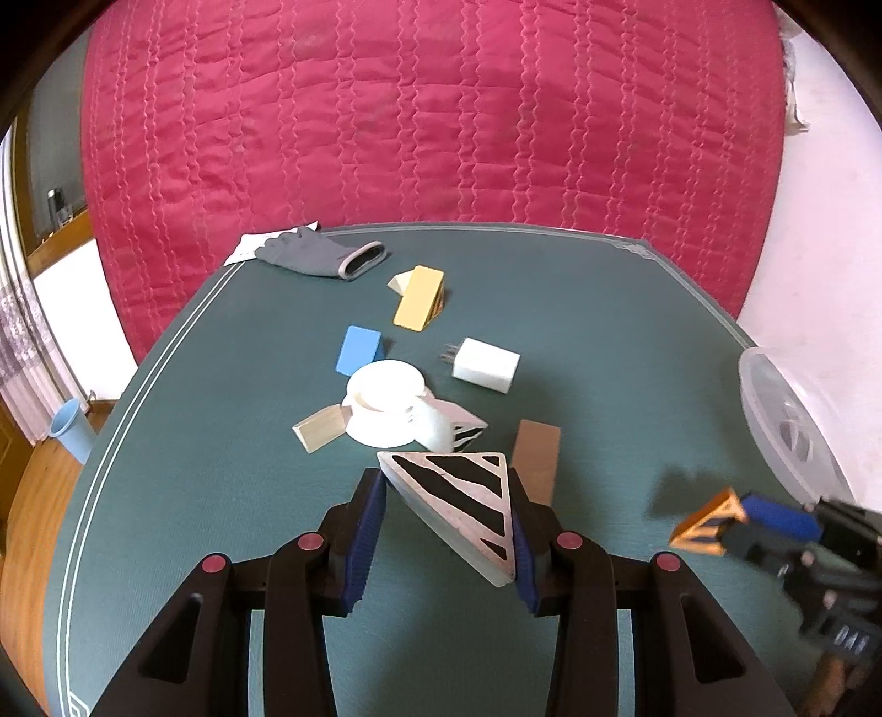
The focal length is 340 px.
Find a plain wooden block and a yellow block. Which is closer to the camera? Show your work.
Plain wooden block: at (326, 424), depth ≈ 20.4 cm
Yellow block: at (420, 304), depth ≈ 30.1 cm
Compare the depths: 20.4 < 30.1
Closer: plain wooden block
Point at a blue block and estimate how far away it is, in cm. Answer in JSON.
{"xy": [362, 344], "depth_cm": 25.5}
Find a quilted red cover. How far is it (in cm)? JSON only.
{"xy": [310, 135], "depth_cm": 41.2}
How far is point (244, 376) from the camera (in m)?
0.256
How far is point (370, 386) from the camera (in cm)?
21.9
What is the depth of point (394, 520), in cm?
17.7
